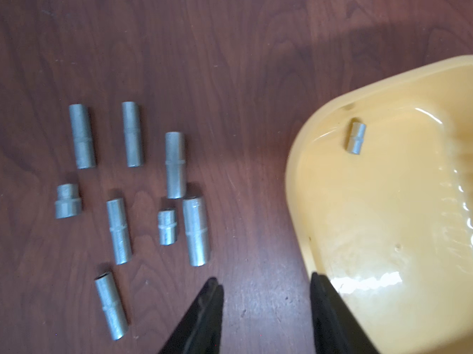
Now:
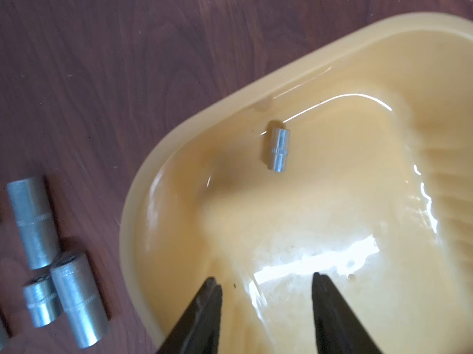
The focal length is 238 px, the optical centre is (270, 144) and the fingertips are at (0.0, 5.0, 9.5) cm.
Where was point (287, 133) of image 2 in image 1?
[364, 128]
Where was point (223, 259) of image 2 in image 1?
[305, 216]
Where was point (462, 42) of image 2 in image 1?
out of view
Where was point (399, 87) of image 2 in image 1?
[447, 107]
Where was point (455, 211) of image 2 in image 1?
out of view
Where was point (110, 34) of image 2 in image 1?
[248, 42]
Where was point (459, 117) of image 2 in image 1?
out of view
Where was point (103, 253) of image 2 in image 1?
[213, 199]
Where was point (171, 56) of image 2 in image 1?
[287, 63]
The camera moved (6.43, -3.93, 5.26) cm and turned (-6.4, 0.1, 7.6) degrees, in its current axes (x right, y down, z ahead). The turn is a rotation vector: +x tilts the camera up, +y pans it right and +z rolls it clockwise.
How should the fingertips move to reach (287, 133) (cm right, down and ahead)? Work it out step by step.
In image 1: (364, 128)
Lens distortion: small
Corrected for the turn = (364, 128) rotated by (6.4, -0.1, -7.6) degrees = (360, 89)
Parallax in x = 360 - 287 = 73 px
Pixels from centre = 360 - 270 = 90 px
Depth = (focal length * move right - pixels from centre * move ahead) / parallax = (238 * 6.43 - 90 * 5.26) / 73 = (1530.34 - 473.4) / 73 = 1056.94 / 73 = 14.5 cm
Right of the camera = (x - centre x) * depth / focal length = (287 - 270) * 14.5 / 238 = 1.0 cm
Down from the camera = (y - centre y) * depth / focal length = (133 - 144) * 14.5 / 238 = -0.7 cm
Offset = (right, down, depth) - fingertips = (1.0, -0.7, 14.5) - (0.0, 5.0, 9.5) = (1.0, -5.7, 5.0) cm
If I closed now, would that point be between the fingertips? no
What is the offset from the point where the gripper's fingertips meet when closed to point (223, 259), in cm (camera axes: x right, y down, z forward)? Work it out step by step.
In image 1: (305, 216)
Lens distortion: small
Corrected for the turn = (305, 216) rotated by (6.4, -0.1, -7.6) degrees = (311, 183)
Parallax in x = 311 - 223 = 88 px
Pixels from centre = 311 - 270 = 41 px
Depth = (focal length * move right - pixels from centre * move ahead) / parallax = (238 * 6.43 - 41 * 5.26) / 88 = (1530.34 - 215.66) / 88 = 1314.68 / 88 = 14.9 cm
Right of the camera ~ -3.0 cm
Down from the camera ~ 6.8 cm
Offset = (right, down, depth) - fingertips = (-3.0, 6.8, 14.9) - (0.0, 5.0, 9.5) = (-3.0, 1.8, 5.4) cm
If I closed now, would that point be between the fingertips? no
